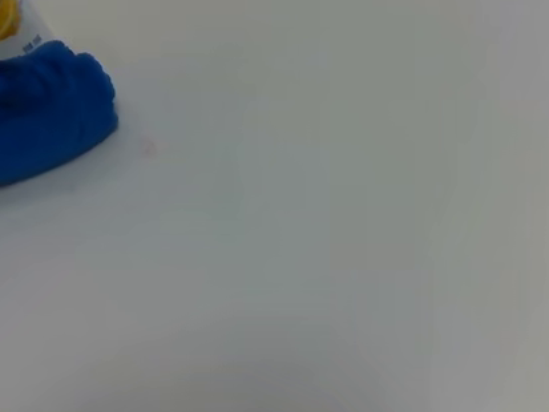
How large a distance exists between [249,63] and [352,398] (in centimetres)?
19.4

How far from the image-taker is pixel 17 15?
415 millimetres

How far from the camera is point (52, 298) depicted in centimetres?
36.8

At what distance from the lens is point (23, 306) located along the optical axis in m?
0.368

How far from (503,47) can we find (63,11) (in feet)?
0.846

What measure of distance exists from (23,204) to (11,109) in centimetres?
5.0

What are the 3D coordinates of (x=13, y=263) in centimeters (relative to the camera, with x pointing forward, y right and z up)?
(38.3, -12.0, -2.6)

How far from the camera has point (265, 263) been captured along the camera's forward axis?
1.164 ft

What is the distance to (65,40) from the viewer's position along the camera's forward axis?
0.467 meters

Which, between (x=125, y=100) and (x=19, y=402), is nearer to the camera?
(x=19, y=402)

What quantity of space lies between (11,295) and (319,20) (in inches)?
8.26

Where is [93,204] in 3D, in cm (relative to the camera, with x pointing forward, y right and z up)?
(39.4, -8.7, 0.1)

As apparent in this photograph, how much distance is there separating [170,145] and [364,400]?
0.545ft

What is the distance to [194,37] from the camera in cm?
44.7

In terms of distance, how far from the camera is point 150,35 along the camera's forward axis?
0.455 meters

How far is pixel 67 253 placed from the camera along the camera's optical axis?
381mm

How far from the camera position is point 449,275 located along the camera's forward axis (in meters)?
0.333

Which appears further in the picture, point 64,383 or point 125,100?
point 125,100

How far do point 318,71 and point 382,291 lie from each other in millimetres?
134

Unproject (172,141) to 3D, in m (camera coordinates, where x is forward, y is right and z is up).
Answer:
(0.407, -0.051, 0.033)
